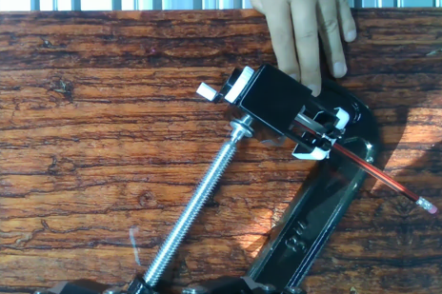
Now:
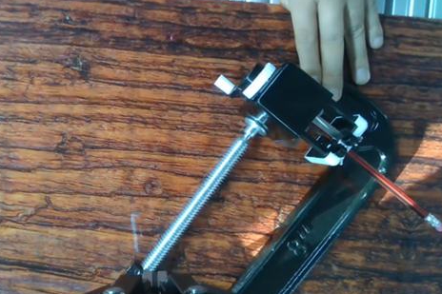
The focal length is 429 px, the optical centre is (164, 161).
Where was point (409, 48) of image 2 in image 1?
[382, 37]
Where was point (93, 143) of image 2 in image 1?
[84, 162]
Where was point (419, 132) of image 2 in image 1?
[402, 118]
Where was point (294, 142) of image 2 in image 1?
[280, 140]
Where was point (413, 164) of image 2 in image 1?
[400, 150]
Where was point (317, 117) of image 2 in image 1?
[299, 114]
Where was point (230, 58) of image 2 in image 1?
[209, 65]
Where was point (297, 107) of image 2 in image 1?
[279, 107]
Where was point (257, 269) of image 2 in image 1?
[259, 270]
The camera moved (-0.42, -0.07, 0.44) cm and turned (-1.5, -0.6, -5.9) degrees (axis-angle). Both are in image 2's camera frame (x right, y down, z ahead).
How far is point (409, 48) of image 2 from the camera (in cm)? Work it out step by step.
In image 1: (382, 37)
Lens distortion: small
With the camera's turn undone = (382, 37) rotated by (1.5, 0.6, 5.9) degrees = (402, 48)
Disparity in x = 402 - 409 = -7 px, too small to triangulate
Depth ~ 40.5 cm
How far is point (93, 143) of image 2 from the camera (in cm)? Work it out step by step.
In image 1: (84, 162)
Lens distortion: small
With the camera's turn undone = (84, 162) rotated by (1.5, 0.6, 5.9) degrees = (89, 143)
Disparity in x = 89 - 93 = -4 px, too small to triangulate
Depth ~ 40.5 cm
